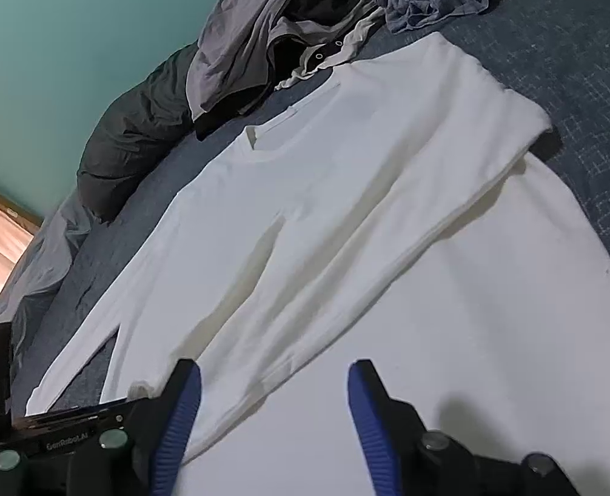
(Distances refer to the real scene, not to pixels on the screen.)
The direct distance between the spot at pixel <389, 340> and the spot at pixel <16, 310> works out to 1.24 metres.
The direct distance between the spot at pixel <165, 298> and the spot at pixel <271, 253> works out to 0.16 metres.
The direct distance between the spot at pixel <163, 287> and the spot at pixel <162, 265> works out to 0.05 metres.
The scene depth at the spot at pixel <16, 310> is 0.93 metres.
How much farther the spot at pixel <103, 202> is than the spot at pixel <389, 340> from the camera: 0.82 metres.
The camera is separated from the spot at pixel <165, 298> by 0.39 metres.
The spot at pixel <163, 287> is at a depth of 0.41 metres.
The z-distance from the camera to the spot at pixel <162, 265> is 0.46 metres.
